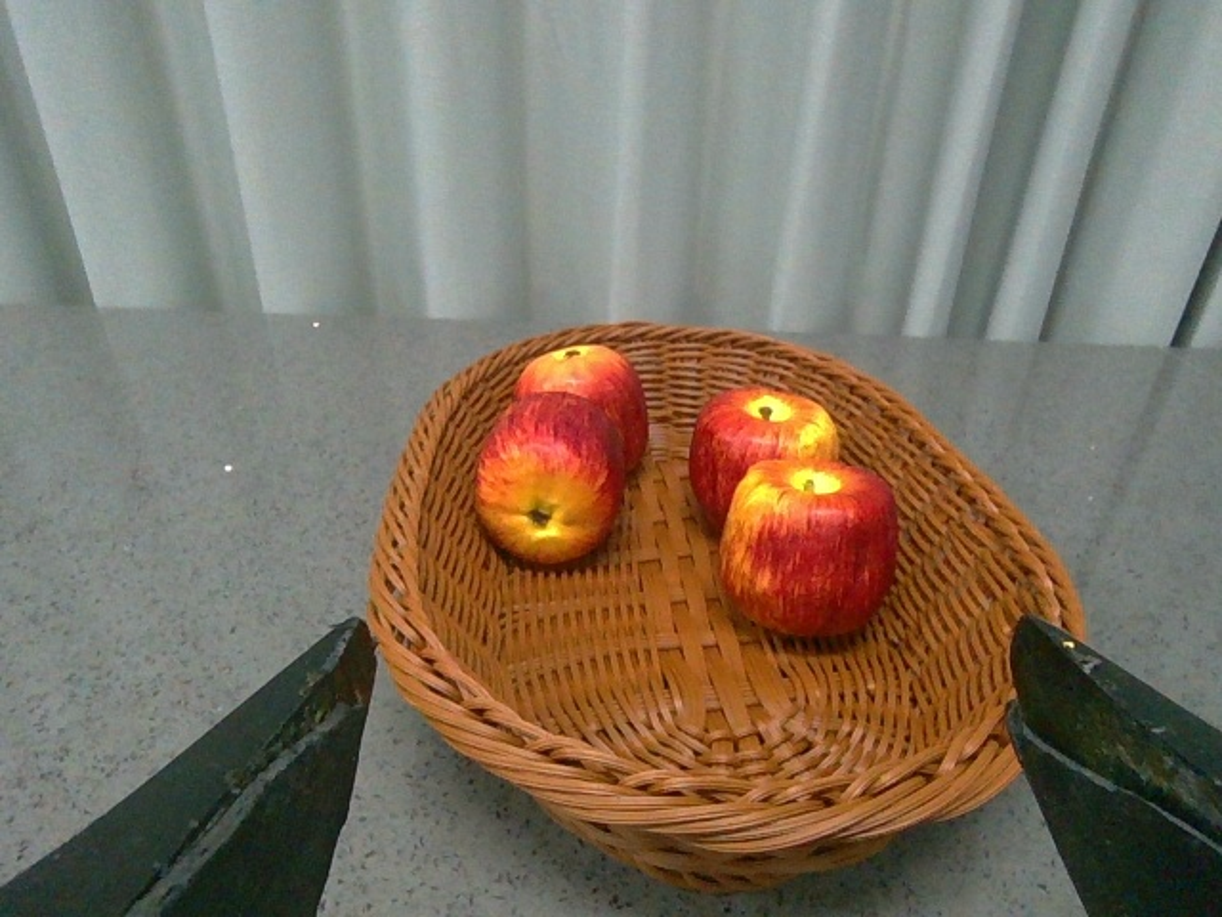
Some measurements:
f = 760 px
i need the depth for the apple at pixel x=812, y=526
1. 17.4cm
2. 27.1cm
2.

How much is the width of the apple at pixel x=812, y=526?
1. 12.1cm
2. 6.5cm
3. 1.8cm
4. 3.4cm
2.

